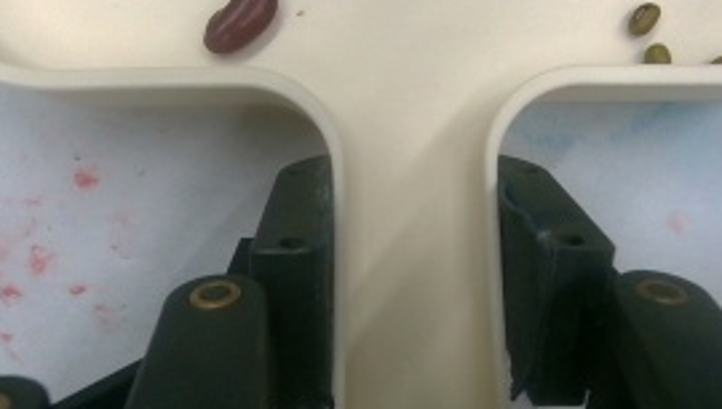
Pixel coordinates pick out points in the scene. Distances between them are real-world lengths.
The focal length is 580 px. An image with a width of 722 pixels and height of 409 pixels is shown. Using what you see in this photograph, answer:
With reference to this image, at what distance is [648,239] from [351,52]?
65 mm

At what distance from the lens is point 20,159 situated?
11.4cm

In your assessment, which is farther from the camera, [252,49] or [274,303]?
[252,49]

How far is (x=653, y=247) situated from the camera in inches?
4.23

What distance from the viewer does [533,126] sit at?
0.10 m

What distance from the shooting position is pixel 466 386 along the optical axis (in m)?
0.09

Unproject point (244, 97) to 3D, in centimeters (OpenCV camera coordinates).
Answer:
(-1.8, -1.6, 9.1)

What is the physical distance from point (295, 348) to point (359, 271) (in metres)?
0.03

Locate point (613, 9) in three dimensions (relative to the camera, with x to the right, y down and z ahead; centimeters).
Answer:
(4.6, -3.5, 10.6)

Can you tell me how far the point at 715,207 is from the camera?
0.354ft

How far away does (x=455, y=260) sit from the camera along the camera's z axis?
0.10m

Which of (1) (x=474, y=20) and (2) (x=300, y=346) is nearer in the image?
(2) (x=300, y=346)

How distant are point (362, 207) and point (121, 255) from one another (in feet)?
0.16

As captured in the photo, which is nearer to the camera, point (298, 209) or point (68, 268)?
point (298, 209)

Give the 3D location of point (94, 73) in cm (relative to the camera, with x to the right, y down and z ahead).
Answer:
(-3.8, -1.8, 8.4)

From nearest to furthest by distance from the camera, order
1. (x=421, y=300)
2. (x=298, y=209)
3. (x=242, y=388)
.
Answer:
(x=242, y=388)
(x=298, y=209)
(x=421, y=300)

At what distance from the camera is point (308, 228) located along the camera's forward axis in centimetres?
6.8

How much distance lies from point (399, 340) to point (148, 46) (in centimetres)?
6.8

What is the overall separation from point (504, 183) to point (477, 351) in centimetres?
2.9

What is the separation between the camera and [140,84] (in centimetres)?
8.4

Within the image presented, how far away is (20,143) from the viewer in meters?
0.11

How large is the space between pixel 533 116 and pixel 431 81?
0.02m

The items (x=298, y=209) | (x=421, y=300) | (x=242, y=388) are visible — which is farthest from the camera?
(x=421, y=300)
